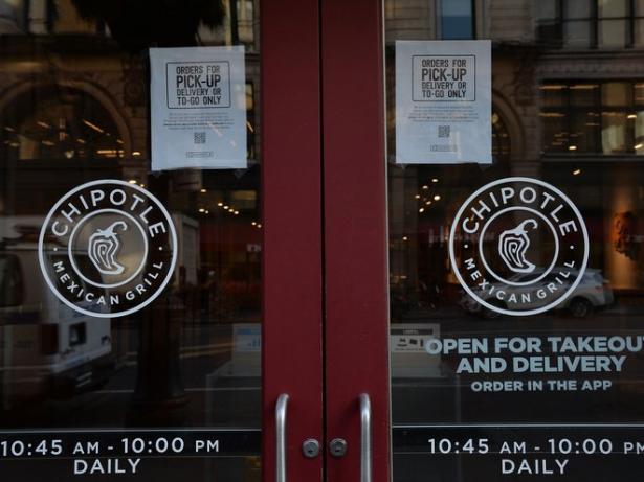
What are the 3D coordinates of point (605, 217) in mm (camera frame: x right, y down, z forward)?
(1089, -88, 2742)

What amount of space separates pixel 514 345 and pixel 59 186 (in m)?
1.89

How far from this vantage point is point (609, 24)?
2.84 meters

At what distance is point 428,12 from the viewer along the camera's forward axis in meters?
2.81

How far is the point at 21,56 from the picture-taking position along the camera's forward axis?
9.70ft

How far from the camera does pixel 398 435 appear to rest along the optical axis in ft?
8.79

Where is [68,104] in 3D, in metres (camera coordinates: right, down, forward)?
(-1.04, -0.56, 2.93)

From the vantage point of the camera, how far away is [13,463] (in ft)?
9.11

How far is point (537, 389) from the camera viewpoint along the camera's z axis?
273 cm

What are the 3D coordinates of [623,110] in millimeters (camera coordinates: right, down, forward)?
(1200, -521, 2844)

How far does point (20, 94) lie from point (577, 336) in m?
2.43

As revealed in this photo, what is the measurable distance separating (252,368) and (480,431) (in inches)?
35.3

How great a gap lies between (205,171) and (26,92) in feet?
2.79

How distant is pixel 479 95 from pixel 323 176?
0.72 m

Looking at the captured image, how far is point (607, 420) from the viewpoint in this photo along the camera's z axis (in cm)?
273

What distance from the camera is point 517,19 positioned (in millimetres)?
2842

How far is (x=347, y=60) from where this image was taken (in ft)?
8.49

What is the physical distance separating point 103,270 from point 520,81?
1.80m
